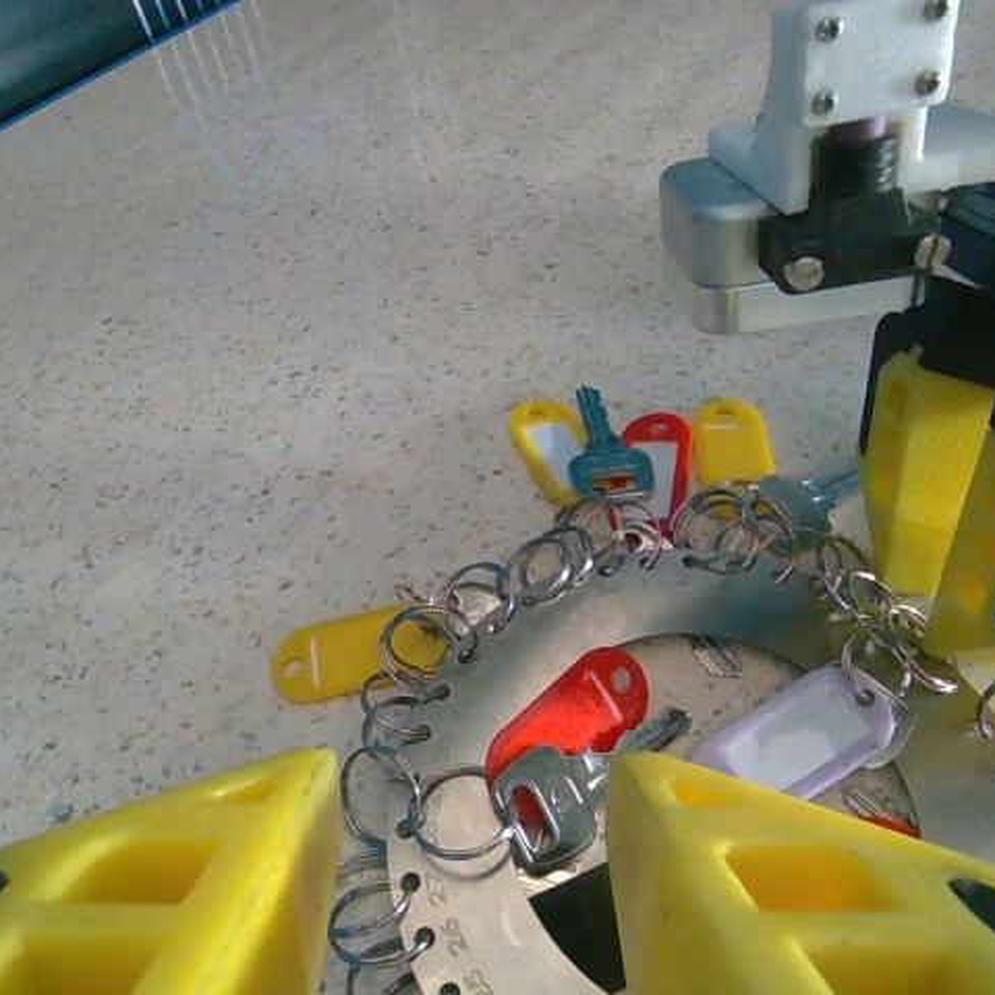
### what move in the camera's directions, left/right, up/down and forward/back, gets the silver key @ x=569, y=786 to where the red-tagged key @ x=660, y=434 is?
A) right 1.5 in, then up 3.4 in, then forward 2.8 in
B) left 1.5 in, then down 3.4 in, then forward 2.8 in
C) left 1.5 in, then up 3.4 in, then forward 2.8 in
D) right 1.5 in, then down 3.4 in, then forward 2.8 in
A) right 1.5 in, then up 3.4 in, then forward 2.8 in

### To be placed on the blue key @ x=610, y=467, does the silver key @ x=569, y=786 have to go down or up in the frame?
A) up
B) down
A) up

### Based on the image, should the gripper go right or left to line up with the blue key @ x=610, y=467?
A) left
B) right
B) right

